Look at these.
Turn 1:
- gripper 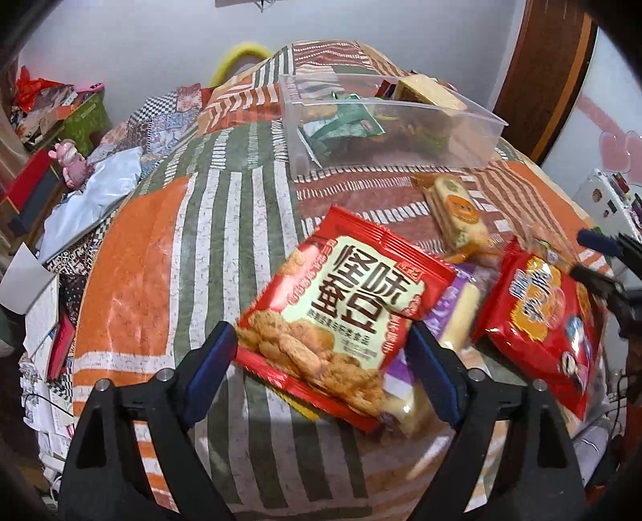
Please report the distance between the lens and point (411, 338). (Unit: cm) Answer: 9.8 cm.
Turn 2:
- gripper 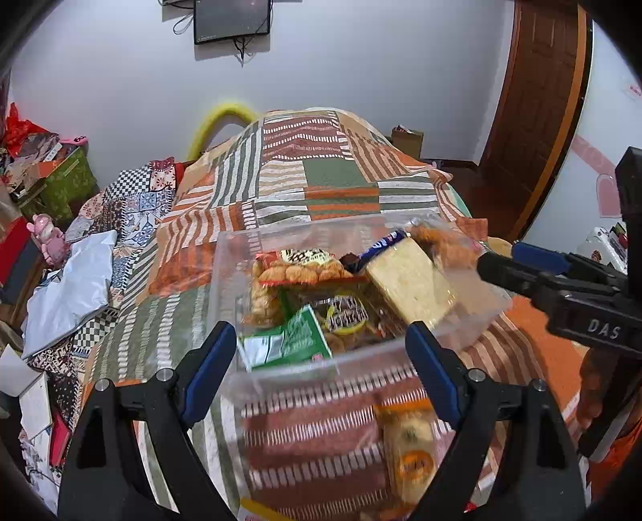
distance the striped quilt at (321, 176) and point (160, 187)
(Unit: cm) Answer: 65.2 cm.
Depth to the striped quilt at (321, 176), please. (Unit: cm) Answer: 42.3 cm.
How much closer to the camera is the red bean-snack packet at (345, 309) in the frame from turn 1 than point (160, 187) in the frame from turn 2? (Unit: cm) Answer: 60.8 cm.
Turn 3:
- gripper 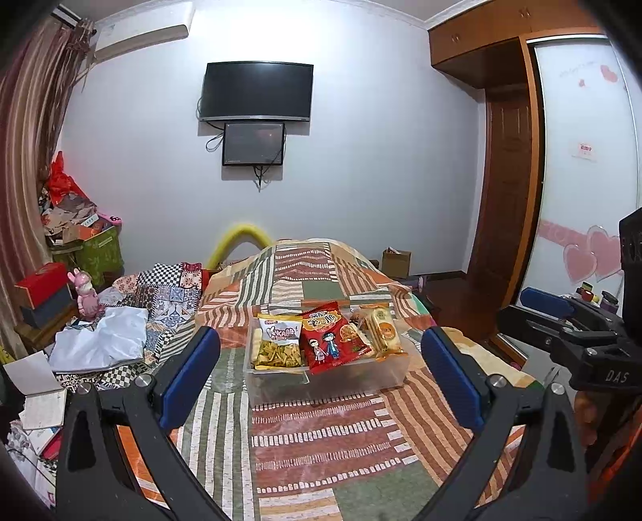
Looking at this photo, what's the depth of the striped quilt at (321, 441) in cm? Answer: 25.4 cm.
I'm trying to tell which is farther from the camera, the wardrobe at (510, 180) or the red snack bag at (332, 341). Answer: The wardrobe.
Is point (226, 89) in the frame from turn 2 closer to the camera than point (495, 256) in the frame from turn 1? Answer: No.
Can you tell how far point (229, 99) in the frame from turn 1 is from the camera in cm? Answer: 38.9 cm.
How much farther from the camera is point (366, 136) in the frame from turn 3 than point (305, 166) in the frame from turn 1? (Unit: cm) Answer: 141.3 cm.
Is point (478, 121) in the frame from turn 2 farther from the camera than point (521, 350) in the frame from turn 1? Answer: Yes.
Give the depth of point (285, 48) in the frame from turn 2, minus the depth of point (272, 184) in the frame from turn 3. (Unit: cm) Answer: -61.6 cm.
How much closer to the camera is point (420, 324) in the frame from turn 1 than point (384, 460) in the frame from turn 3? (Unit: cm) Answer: 11.9 cm.
